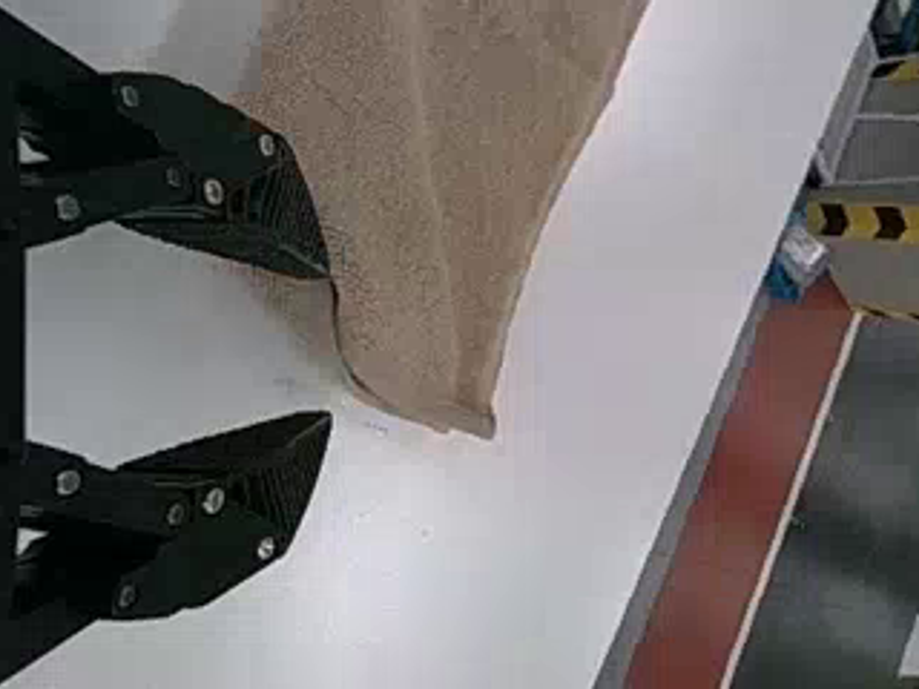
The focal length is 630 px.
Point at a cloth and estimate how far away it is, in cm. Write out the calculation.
Position in the image: (432, 99)
Edge pixels: (248, 110), (545, 216)
Size in pixels = sqrt((545 - 248)^2 + (216 - 110)^2) = 315 px
Real size: about 13.9 cm
Distance = focal length * real size / size in pixels = 630 * 13.9 / 315 = 27.8 cm
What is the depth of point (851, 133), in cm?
234.0
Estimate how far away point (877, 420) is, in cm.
358.1
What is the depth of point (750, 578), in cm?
270.0
